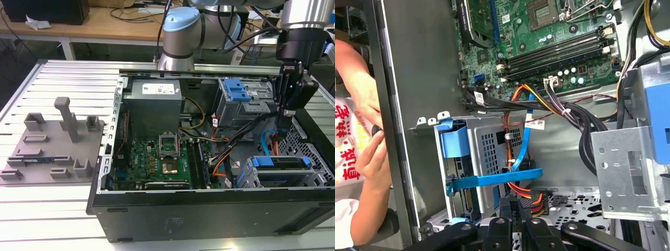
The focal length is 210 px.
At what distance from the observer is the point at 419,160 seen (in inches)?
9.97

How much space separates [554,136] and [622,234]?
6.95 inches

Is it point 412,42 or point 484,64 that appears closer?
point 412,42

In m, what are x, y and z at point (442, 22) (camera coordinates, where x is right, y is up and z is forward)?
(-0.097, 0.176, 0.344)

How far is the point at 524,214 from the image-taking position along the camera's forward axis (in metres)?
0.132

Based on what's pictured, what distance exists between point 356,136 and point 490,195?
632mm

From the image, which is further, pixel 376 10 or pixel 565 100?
pixel 565 100

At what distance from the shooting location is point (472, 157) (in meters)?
0.211

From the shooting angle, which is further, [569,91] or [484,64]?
[484,64]

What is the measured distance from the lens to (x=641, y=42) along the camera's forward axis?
0.246 meters

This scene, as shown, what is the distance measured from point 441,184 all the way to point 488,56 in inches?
8.44

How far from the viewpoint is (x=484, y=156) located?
229 millimetres

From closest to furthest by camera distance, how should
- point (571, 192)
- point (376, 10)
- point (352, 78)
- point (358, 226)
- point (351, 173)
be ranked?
1. point (376, 10)
2. point (571, 192)
3. point (352, 78)
4. point (358, 226)
5. point (351, 173)

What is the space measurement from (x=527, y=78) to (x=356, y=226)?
630mm

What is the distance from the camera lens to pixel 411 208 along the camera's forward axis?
23.5 centimetres

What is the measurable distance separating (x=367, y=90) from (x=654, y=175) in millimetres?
542

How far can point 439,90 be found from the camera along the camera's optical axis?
0.310 meters

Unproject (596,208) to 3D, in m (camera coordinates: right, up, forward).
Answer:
(0.115, -0.097, 0.249)

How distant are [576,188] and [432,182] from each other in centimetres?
20.6

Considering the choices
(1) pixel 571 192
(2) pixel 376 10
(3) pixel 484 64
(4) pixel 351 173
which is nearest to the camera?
(2) pixel 376 10

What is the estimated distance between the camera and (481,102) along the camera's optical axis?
27.9 centimetres

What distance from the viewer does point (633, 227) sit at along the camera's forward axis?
0.151 m

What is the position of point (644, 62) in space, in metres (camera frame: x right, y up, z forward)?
(0.172, 0.079, 0.246)
